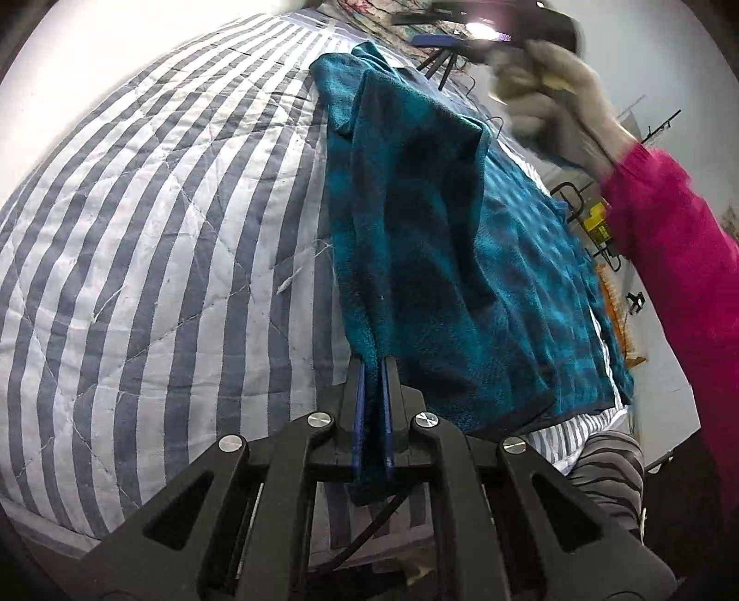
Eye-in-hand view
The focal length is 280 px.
Along the camera's viewing axis, pixel column 423, row 149 is 16 cm out.
For pixel column 412, row 101 versus pixel column 178, row 266, the deeper object is pixel column 412, row 101.
Between pixel column 178, row 266 and pixel column 412, row 101, the distance is 16 cm.
distance from pixel column 129, row 256 to pixel column 592, row 296 is roughly 65 cm
Of the pair pixel column 129, row 256 and pixel column 499, row 405, the one farther out is pixel column 499, row 405.
Between pixel column 308, row 316 and pixel column 592, row 296, the one that lies farther from the camera is pixel column 592, row 296.
